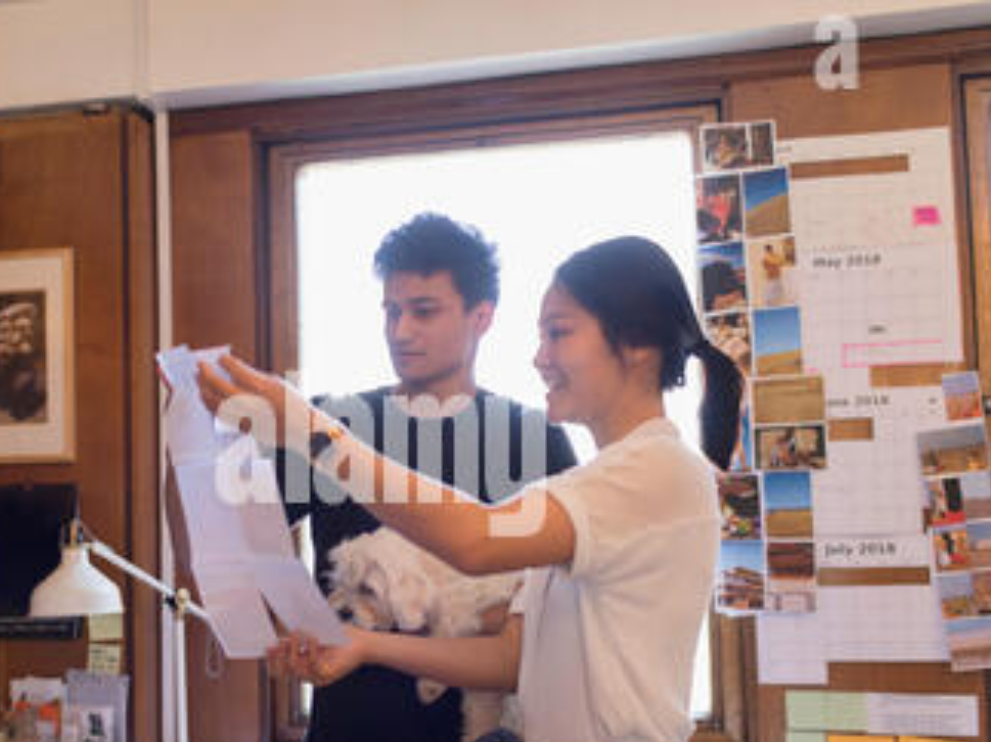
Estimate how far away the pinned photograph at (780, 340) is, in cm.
223.4
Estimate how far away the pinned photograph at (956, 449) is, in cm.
215.2
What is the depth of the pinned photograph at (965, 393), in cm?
215.4
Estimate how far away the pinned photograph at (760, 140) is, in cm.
224.6
